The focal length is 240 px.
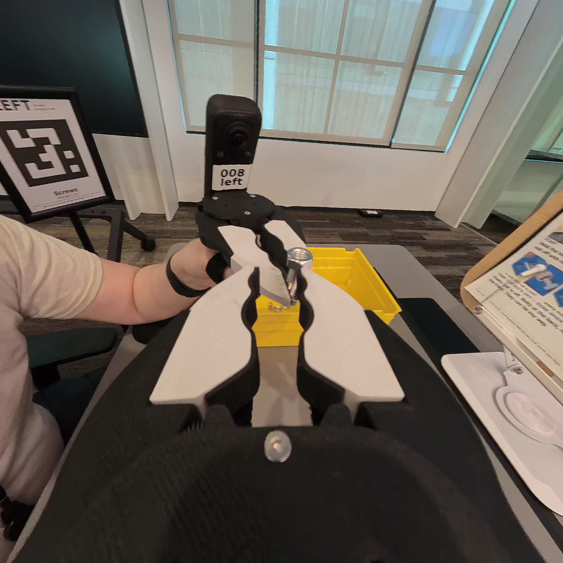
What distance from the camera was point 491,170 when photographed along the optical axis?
270.2cm

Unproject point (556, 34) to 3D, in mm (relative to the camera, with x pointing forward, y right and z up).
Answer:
(1954, 2279, 2046)

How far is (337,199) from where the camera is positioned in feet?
9.843

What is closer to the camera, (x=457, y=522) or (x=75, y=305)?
(x=457, y=522)

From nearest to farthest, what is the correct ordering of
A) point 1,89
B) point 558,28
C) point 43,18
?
point 1,89
point 43,18
point 558,28

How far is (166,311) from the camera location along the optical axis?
402 millimetres

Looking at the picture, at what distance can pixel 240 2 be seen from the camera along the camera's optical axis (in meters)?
1.944

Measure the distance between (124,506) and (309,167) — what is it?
3.030 m

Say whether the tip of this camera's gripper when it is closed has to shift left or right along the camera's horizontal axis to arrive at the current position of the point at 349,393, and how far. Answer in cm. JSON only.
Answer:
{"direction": "right", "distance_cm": 2.0}

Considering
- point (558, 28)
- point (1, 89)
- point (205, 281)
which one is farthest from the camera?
point (558, 28)

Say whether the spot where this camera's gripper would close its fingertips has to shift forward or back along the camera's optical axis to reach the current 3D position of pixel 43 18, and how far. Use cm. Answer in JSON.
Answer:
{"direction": "forward", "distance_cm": 74.6}

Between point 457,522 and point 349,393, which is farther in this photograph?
point 349,393

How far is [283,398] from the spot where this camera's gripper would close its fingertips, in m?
0.298

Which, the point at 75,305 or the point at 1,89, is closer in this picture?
the point at 75,305

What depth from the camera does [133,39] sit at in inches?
67.41

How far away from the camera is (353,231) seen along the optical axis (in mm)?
2650

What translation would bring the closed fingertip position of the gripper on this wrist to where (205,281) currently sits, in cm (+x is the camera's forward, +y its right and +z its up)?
(13.2, -8.8, -0.6)

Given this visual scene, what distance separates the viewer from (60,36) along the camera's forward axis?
92.4 centimetres

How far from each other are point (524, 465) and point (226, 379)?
48.3 cm

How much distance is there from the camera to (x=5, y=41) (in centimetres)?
91.7

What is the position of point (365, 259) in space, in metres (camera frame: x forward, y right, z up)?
(0.528, 0.187, 0.048)

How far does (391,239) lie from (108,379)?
2.703m

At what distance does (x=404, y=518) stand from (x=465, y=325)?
2.075 ft

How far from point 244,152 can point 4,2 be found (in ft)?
4.822

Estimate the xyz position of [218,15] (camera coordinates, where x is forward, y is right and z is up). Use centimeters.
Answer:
(197.2, -53.0, 222.5)

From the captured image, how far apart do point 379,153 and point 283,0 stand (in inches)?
63.03

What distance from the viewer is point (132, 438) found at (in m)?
0.055
